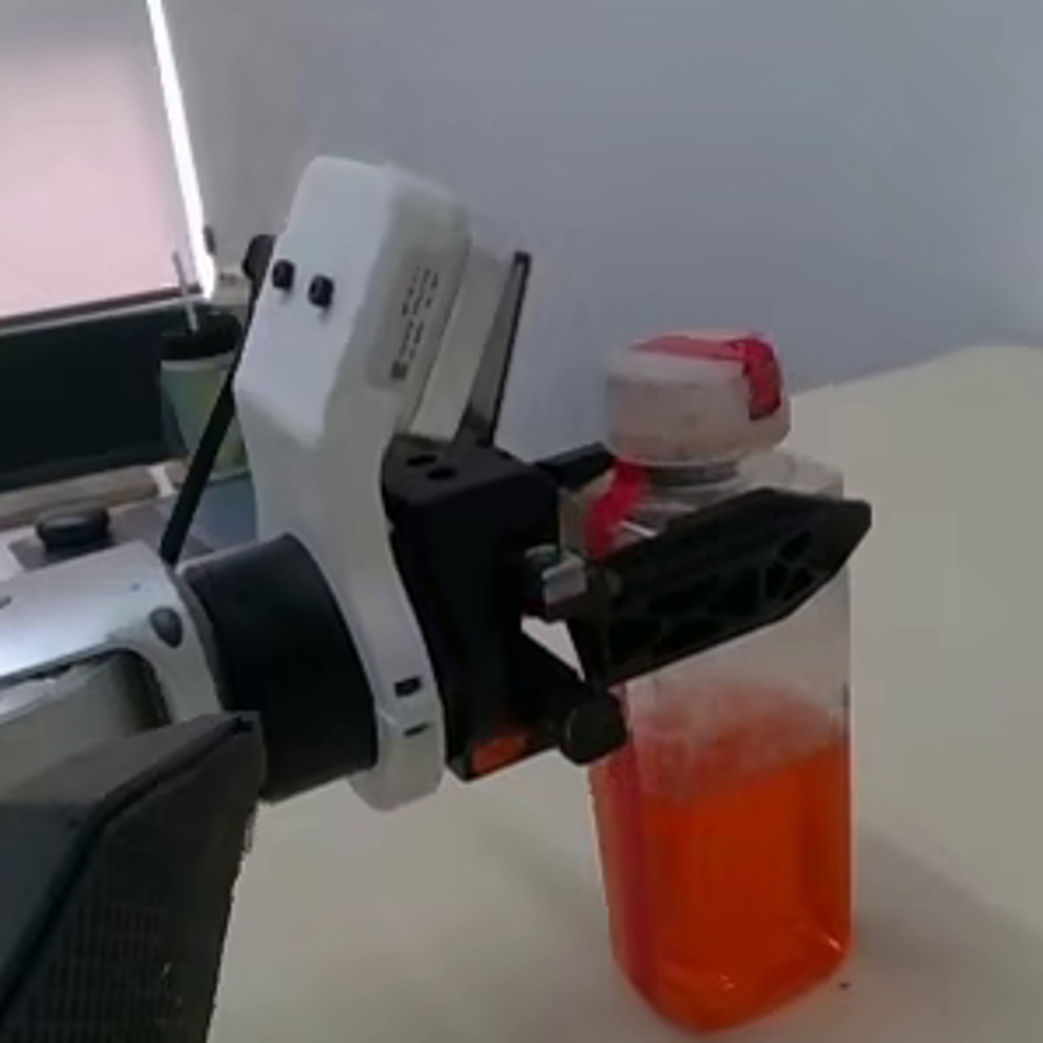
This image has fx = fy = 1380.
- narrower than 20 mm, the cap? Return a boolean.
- False
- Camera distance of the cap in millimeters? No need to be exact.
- ~264 mm
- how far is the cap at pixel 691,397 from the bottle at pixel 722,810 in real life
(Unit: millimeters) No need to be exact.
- ~94 mm
